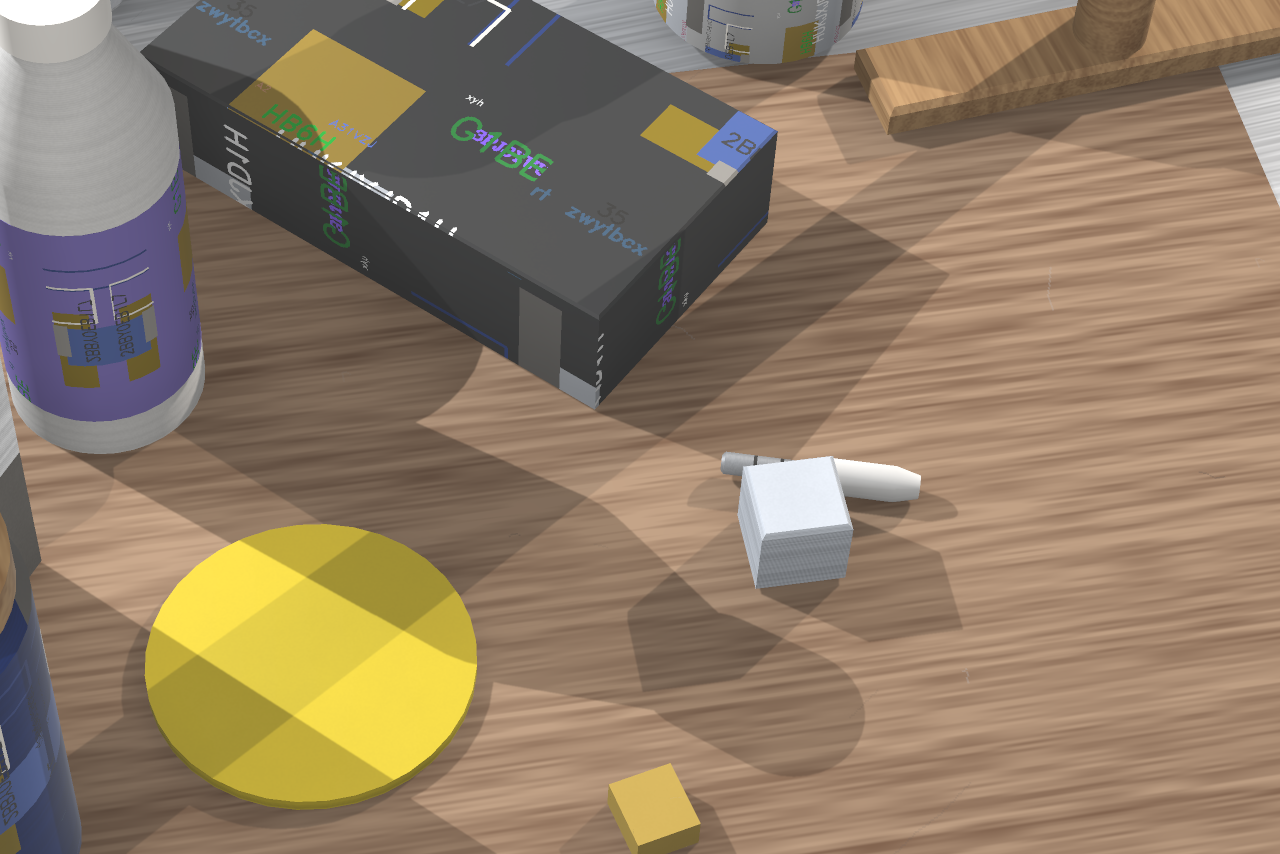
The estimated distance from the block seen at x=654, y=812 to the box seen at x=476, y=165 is 20.3 cm.
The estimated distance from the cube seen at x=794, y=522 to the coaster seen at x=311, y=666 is 13.5 cm.
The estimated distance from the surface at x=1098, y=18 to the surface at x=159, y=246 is 31.3 cm.
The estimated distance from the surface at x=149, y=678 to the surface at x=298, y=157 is 16.4 cm.
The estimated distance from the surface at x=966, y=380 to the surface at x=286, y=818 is 24.0 cm.
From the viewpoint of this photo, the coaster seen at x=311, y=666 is 79.0 cm away.
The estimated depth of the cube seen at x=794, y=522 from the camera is 79.9 cm.
